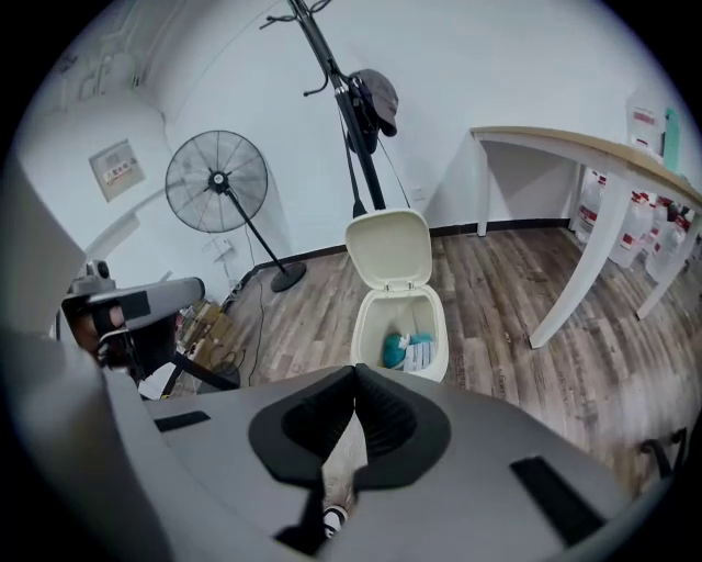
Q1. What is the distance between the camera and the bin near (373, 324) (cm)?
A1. 52.3 centimeters from the camera.

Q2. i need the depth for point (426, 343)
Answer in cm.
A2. About 59.6 centimeters from the camera.

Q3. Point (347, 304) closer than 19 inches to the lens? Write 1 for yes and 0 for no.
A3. 0

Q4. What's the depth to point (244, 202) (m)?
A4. Maybe 1.139 meters.

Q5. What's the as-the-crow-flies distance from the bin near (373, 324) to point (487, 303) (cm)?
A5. The distance is about 68.5 centimeters.

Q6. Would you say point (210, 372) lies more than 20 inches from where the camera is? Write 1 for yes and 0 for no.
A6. 1

